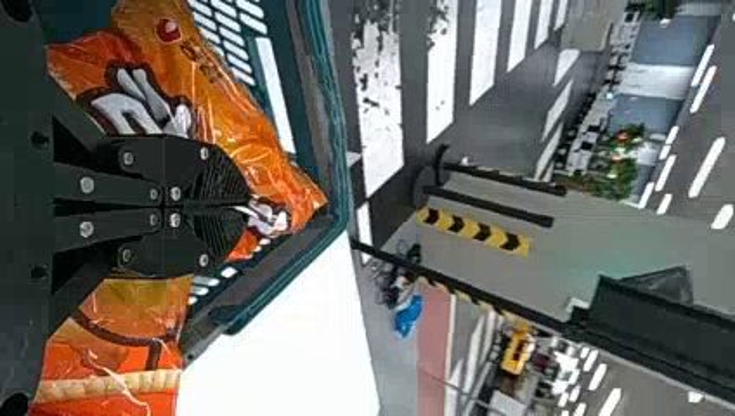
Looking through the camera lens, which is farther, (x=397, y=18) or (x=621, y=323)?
(x=397, y=18)

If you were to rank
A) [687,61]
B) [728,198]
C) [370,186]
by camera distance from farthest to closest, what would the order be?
[687,61], [728,198], [370,186]

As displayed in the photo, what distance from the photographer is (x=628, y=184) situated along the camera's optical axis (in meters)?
9.184

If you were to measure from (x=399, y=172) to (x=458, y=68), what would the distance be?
0.908 m

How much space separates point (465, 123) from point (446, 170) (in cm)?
45.2

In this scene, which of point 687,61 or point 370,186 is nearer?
point 370,186

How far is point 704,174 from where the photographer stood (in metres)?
6.499

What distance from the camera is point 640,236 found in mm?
2365

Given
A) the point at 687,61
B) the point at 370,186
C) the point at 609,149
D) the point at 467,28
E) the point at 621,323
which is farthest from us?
the point at 687,61

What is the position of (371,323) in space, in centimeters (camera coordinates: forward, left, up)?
(264.5, -2.9, -82.4)

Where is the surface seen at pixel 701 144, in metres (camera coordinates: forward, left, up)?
(7.538, -6.746, 1.248)

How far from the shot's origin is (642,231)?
2403 millimetres

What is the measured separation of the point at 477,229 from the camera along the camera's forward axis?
98.83 inches

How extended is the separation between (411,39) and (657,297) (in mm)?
1637

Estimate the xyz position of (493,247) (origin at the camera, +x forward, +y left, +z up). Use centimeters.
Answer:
(246.9, -82.4, -26.8)

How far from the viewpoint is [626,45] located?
1024.2 centimetres

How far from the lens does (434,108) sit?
2493 millimetres

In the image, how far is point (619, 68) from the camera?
1057.1 centimetres

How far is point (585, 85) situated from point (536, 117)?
517.9 cm

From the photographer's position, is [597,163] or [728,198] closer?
[728,198]

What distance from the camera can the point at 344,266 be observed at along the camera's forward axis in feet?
2.070

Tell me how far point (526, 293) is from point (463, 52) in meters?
1.716

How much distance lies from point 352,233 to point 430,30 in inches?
48.91
